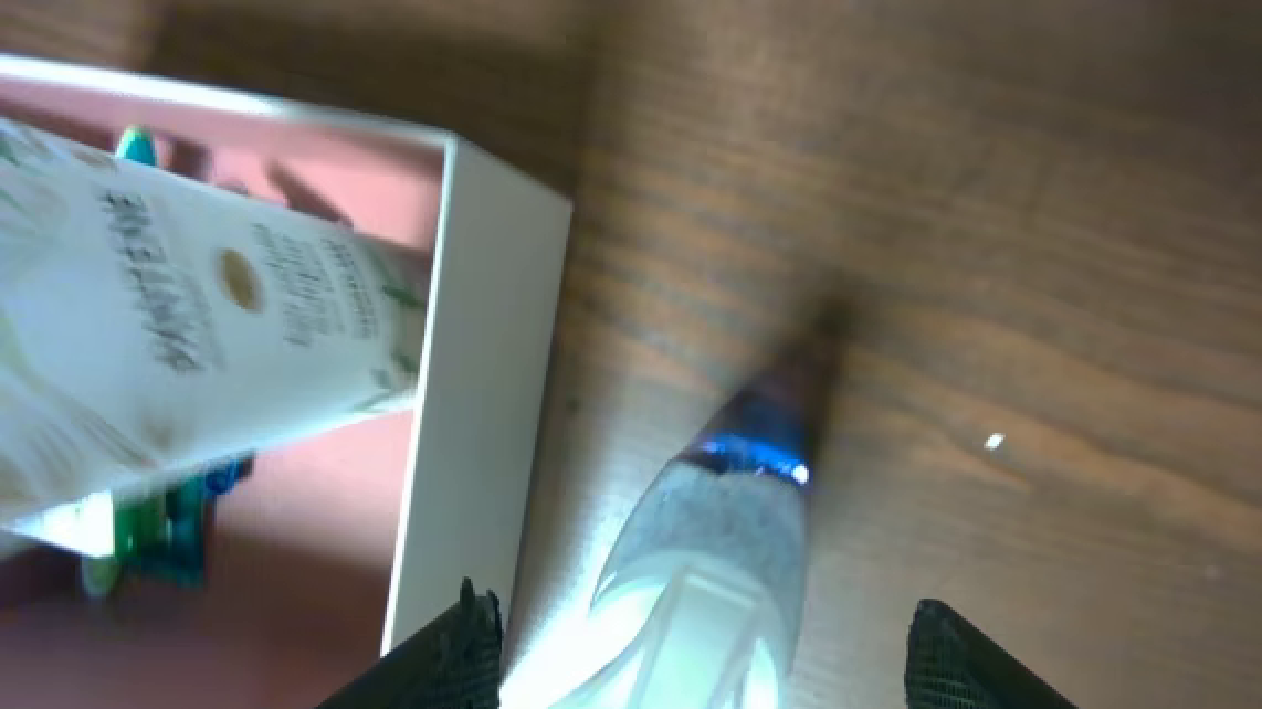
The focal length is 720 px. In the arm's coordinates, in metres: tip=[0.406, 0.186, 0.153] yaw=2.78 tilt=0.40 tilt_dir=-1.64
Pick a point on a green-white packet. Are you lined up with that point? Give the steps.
Green-white packet: at (213, 321)
Going straight down, the gripper lands at: (729, 564)
Error right in the image ≈ -0.103 m
Error up in the image ≈ 0.047 m
Image right, in the arm's axes = (cos(yaw), sin(yaw)) = (cos(2.78), sin(2.78)) = (-0.935, 0.354)
Image up, in the arm's axes = (-sin(yaw), cos(yaw)) = (-0.354, -0.935)
Move = error right × image right + error up × image up = -0.103 × (-0.935, 0.354) + 0.047 × (-0.354, -0.935) = (0.080, -0.080) m
New position = tip + move = (0.406, 0.186) + (0.080, -0.080) = (0.486, 0.106) m
Distance to move = √(0.080² + (-0.080)²) = 0.113 m
Lined up (within 0.02 m)? 0.113 ≥ 0.02, so no
